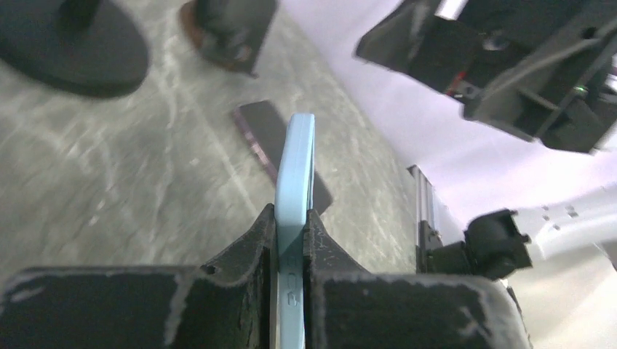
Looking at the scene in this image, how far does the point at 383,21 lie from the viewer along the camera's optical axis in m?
0.198

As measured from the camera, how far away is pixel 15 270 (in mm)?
152

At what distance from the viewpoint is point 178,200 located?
237 mm

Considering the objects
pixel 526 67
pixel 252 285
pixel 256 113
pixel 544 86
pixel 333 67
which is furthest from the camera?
pixel 333 67

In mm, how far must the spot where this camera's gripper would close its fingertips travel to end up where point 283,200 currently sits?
37

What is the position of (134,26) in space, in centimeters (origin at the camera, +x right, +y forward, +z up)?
(-14.7, 26.3, 12.7)

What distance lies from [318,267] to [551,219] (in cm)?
47.3

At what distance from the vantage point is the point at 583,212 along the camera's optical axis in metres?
0.404

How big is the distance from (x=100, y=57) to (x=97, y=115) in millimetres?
44

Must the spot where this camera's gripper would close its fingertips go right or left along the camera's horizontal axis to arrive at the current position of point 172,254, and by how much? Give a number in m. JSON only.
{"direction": "left", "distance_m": 0.087}

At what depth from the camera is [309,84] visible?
20.29 inches

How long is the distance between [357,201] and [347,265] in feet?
1.232

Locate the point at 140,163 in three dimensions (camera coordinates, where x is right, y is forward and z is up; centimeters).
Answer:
(-12.2, 22.8, 1.0)

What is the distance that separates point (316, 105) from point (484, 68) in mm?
292

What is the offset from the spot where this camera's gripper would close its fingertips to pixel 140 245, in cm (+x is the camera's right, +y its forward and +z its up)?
(-10.2, 5.2, -2.7)

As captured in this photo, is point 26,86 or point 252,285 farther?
point 26,86

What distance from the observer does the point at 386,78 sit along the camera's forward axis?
2.178ft

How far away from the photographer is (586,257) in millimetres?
964

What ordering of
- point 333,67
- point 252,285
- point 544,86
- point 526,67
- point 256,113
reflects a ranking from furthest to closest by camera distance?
point 333,67 → point 256,113 → point 544,86 → point 526,67 → point 252,285

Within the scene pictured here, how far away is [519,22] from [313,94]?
0.331 meters

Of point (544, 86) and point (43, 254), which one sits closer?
point (43, 254)

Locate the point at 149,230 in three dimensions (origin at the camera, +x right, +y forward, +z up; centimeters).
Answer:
(-10.6, 21.0, -3.6)

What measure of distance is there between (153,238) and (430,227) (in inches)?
20.79

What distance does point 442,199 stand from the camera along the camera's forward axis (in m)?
0.792

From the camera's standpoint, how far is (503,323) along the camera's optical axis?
0.103ft

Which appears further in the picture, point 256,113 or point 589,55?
point 256,113

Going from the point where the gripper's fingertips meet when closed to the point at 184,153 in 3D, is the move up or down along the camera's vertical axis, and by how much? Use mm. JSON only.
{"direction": "up", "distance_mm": 36}
